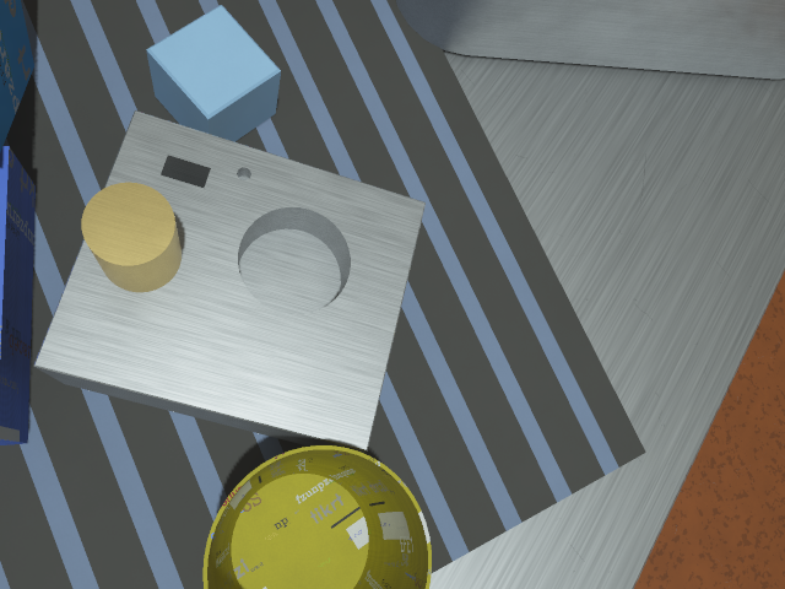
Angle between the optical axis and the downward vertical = 20°
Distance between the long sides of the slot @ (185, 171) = 0.3 inches
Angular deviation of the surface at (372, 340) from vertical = 90°
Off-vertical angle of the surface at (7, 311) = 1°
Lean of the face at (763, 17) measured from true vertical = 0°
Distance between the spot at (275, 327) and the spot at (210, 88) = 4.2 inches
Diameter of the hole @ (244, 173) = 0.2 inches
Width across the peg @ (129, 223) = 1.1 inches
